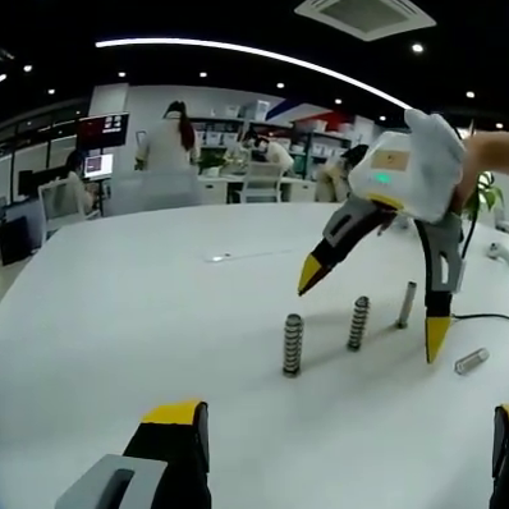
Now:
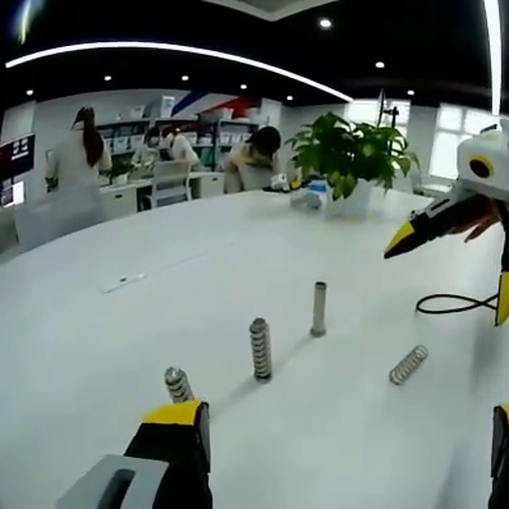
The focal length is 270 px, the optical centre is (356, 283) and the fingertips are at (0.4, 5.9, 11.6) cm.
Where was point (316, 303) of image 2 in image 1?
[406, 299]
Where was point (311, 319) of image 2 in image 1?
[398, 312]
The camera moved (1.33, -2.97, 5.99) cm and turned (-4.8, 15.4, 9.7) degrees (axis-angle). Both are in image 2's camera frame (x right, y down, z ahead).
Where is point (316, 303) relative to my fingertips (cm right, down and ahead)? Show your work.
Match in image 1: (406, 299)
Lens distortion: small
Corrected for the turn = (406, 299) rotated by (4.8, -15.4, -9.7) degrees = (333, 274)
Shift in y = 274 − 303 = -29 px
Pixels from centre = 274 − 283 = -9 px
Depth = (focal length × move down − pixels from centre × move ahead) / shift = (270 × (-2.97) − (-9) × 5.99) / (-29) = (-801.9 − (-53.91)) / (-29) = -747.99 / (-29) = 25.8 cm
Right of the camera = (x − centre x) × depth / focal length = (316 − 356) × 25.8 / 270 = -3.8 cm
Down from the camera = (y − centre y) × depth / focal length = (303 − 283) × 25.8 / 270 = 1.9 cm
From the fingertips = (right, down, depth) − fingertips = (-3.8, 1.9, 25.8) − (0.4, 5.9, 11.6) = (-4.2, -4.0, 14.2) cm
Between the fingers? no
